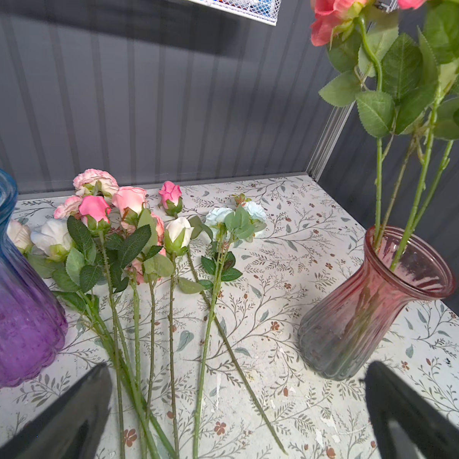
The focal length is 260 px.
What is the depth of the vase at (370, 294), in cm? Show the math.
True span: about 22.3 cm
Edge pixels: (300, 353), (429, 245)
Span in the image = sqrt((429 - 300)^2 + (353 - 245)^2) = 168 px
Distance = focal length * true span / span in the image = 260 * 22.3 / 168 = 34.5 cm
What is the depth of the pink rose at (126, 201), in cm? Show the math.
True span: about 5.3 cm
Edge pixels: (113, 201), (145, 201)
Span in the image = 145 - 113 = 32 px
Distance = focal length * true span / span in the image = 260 * 5.3 / 32 = 43.1 cm
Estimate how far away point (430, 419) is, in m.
0.067
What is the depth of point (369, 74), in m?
0.269
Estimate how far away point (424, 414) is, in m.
0.069
